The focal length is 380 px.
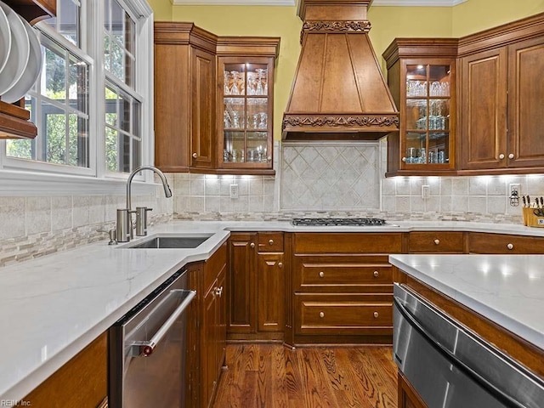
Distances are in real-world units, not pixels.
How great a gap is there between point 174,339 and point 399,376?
0.83m

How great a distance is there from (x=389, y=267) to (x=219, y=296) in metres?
1.43

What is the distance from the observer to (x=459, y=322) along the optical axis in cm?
98

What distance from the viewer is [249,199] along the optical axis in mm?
3652

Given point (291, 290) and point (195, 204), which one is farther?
point (195, 204)

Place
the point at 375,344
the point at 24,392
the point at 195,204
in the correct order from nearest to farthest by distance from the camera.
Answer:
the point at 24,392 < the point at 375,344 < the point at 195,204

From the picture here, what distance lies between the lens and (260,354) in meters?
2.88

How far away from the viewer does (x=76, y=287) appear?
3.50 feet

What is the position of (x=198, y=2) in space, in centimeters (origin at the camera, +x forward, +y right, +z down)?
(370, -71, -194)

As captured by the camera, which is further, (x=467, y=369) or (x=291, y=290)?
(x=291, y=290)

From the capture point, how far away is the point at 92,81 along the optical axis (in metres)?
2.13

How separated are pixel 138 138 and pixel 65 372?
2491mm

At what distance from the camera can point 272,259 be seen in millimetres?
3039

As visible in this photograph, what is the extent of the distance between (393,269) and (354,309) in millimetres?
443

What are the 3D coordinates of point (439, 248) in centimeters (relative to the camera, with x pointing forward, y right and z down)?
(308, 135, 36)

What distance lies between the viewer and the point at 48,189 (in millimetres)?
1614

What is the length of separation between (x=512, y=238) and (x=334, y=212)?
4.82 feet

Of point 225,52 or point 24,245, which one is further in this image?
point 225,52

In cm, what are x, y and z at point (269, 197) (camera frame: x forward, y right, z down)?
(366, -2, -6)

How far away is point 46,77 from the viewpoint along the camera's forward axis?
1.78 meters

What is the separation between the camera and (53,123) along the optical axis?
72.7 inches

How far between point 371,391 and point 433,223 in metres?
1.61

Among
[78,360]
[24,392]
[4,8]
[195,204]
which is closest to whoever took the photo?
[24,392]
